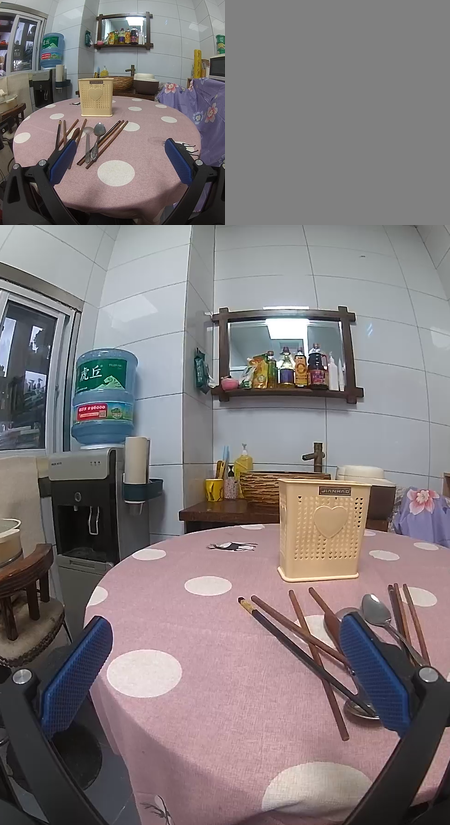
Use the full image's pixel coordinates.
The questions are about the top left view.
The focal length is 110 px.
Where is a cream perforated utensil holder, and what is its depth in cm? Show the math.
Location: (95, 97)
Endpoints: (80, 97), (112, 97)
Span in the image = 112 - 80 = 32 px
Physical span ≈ 12.9 cm
Distance = focal length * physical span / span in the image = 110 * 12.9 / 32 = 44.3 cm
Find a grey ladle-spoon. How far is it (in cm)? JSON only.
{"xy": [87, 143], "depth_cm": 26.8}
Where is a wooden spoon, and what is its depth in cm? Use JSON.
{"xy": [75, 134], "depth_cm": 29.2}
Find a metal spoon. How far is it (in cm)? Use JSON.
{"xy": [97, 138], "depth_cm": 28.8}
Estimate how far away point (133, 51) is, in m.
1.267
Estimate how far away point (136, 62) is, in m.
1.304
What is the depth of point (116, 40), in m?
1.200
